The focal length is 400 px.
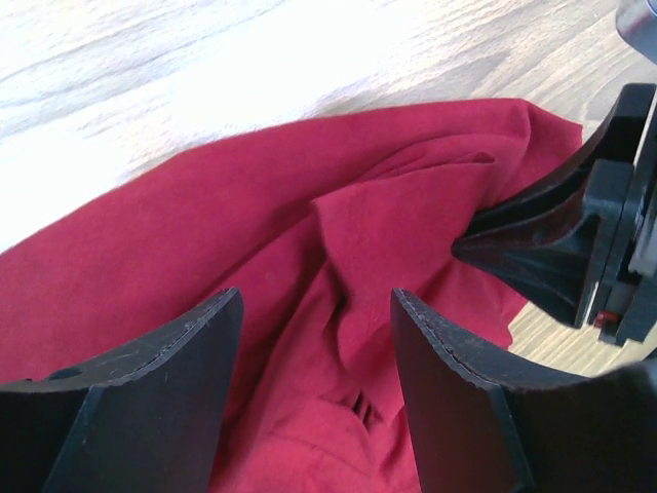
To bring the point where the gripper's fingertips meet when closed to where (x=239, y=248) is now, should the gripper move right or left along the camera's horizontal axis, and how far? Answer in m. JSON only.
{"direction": "left", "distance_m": 0.037}

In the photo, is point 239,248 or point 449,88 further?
point 449,88

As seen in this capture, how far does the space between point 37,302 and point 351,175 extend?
0.485ft

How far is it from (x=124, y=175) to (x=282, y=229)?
7.3 centimetres

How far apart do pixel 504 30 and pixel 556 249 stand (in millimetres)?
152

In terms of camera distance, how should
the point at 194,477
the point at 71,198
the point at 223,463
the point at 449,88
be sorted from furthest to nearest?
the point at 449,88, the point at 223,463, the point at 71,198, the point at 194,477

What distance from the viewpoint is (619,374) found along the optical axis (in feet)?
0.116

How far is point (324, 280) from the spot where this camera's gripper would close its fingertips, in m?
0.047

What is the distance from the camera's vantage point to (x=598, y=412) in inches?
1.51

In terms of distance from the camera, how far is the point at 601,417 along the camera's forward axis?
0.125ft

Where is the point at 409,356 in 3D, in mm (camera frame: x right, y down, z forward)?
(21, 29, 111)

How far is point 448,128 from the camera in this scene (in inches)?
8.71

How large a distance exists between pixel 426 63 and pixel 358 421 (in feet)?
0.672

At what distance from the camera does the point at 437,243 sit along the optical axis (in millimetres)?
222

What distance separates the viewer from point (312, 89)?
0.648 ft

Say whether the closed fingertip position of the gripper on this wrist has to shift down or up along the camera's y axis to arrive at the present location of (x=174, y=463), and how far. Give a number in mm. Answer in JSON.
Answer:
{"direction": "down", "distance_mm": 28}

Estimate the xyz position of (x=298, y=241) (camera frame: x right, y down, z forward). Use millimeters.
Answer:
(-16, -5, 194)

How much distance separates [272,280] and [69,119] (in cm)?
10.7

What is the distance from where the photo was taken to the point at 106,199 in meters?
0.164

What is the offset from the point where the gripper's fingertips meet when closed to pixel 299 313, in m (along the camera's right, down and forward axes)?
(-0.010, 0.014, 0.047)

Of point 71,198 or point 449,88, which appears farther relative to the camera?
point 449,88

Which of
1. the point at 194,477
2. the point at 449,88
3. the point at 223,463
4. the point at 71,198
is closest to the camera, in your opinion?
the point at 194,477

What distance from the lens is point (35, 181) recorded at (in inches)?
6.20

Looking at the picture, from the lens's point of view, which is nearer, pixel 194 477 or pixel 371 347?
pixel 194 477

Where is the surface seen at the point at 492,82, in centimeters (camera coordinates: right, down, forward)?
(9.9, -10.4, 24.4)

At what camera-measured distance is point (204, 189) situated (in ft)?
0.575

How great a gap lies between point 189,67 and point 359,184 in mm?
91
